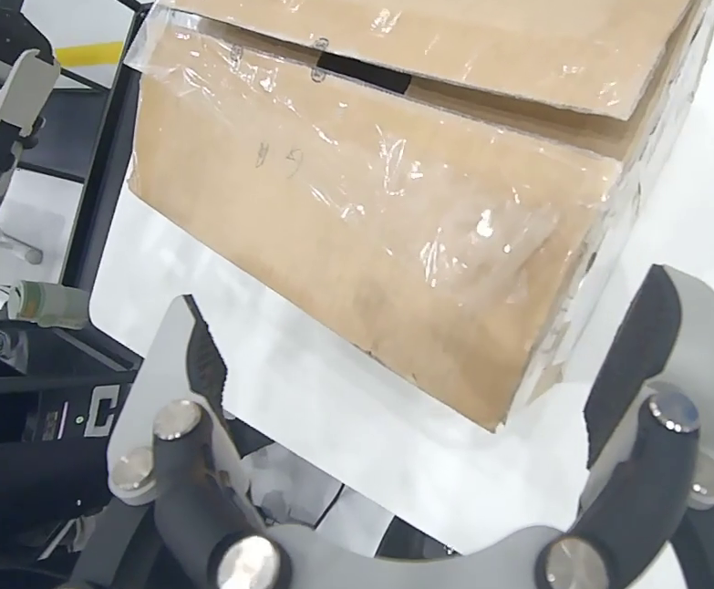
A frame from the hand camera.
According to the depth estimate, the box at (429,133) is 8 inches from the camera.
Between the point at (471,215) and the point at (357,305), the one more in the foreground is the point at (471,215).
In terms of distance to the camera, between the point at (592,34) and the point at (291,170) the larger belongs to the point at (291,170).
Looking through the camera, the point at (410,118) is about 8 inches away.
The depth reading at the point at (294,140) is 10 inches.
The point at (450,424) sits 14 inches from the camera.
